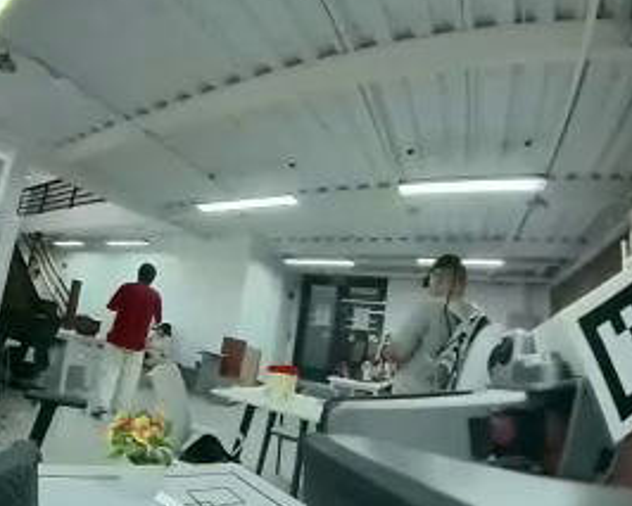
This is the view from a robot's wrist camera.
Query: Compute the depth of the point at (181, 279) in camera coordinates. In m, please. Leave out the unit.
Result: 4.85
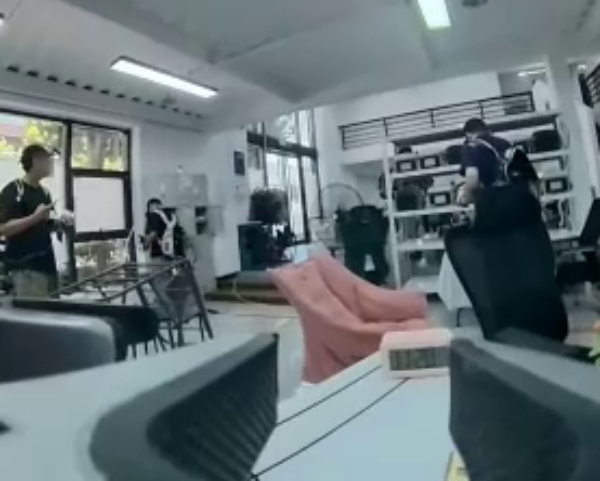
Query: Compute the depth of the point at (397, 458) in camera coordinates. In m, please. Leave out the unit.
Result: 0.39
